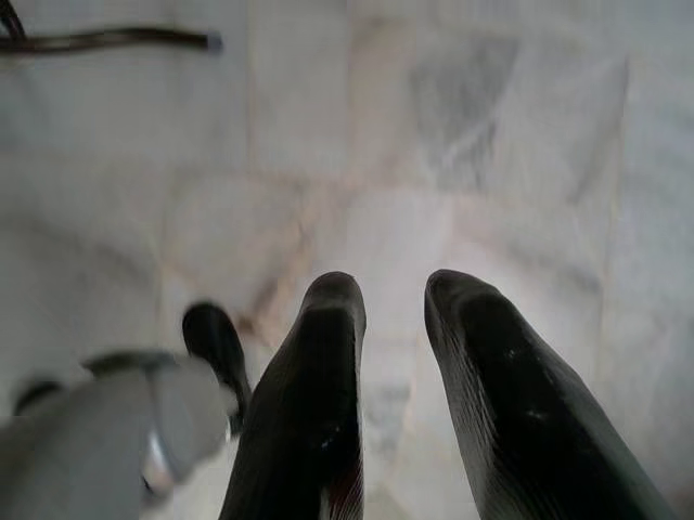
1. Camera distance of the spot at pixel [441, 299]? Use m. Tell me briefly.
The spot at pixel [441, 299] is at a depth of 0.085 m.
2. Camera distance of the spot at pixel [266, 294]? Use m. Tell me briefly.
The spot at pixel [266, 294] is at a depth of 0.642 m.
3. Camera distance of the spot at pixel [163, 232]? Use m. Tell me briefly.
The spot at pixel [163, 232] is at a depth of 0.631 m.
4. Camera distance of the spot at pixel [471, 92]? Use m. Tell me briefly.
The spot at pixel [471, 92] is at a depth of 0.677 m.
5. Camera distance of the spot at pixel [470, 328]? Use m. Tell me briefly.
The spot at pixel [470, 328] is at a depth of 0.070 m.
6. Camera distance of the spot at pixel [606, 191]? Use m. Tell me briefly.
The spot at pixel [606, 191] is at a depth of 0.693 m.
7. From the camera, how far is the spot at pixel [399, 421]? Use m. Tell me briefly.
The spot at pixel [399, 421] sits 0.661 m from the camera.
